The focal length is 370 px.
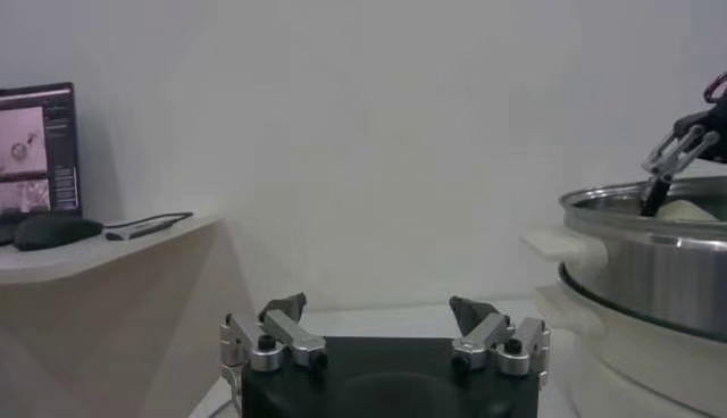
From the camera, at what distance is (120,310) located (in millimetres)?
763

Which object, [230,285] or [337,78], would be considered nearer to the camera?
[337,78]

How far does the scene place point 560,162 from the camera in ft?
2.100

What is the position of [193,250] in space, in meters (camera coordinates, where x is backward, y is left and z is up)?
(-0.728, 0.335, -0.078)

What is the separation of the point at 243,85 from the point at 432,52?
13.36 inches

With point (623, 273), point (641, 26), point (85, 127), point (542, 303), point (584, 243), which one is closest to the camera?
point (623, 273)

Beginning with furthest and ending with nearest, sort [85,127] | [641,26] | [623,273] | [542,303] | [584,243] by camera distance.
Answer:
[85,127] → [641,26] → [542,303] → [584,243] → [623,273]

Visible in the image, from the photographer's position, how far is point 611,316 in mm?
289

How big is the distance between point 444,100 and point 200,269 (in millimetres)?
561

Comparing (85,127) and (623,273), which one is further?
(85,127)

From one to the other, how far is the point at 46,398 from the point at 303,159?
788 mm

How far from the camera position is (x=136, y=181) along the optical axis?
2.359ft

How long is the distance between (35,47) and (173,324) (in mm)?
593

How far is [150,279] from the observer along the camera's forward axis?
29.36 inches

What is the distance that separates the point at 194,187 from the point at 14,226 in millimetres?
292

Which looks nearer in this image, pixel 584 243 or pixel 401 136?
pixel 584 243

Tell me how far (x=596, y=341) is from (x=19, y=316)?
1.055 metres

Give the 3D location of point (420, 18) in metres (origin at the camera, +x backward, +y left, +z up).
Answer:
(-0.633, -0.095, 0.326)

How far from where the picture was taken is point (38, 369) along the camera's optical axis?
806 mm

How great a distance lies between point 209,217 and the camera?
26.95 inches

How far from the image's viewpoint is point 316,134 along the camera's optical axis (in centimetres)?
67.3

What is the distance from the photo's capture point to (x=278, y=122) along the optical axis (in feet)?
2.218

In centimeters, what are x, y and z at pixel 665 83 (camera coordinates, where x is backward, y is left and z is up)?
(-60.9, -49.4, 20.9)
